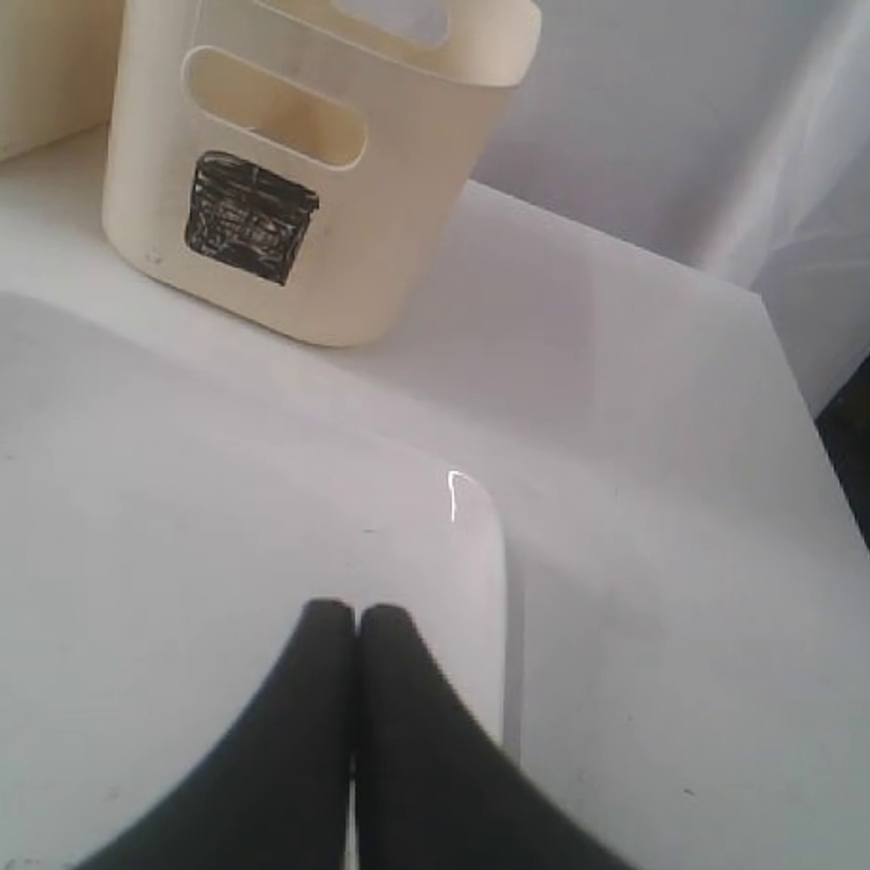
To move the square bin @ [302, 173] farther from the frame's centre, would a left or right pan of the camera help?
right
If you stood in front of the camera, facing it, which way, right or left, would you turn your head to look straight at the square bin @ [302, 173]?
right
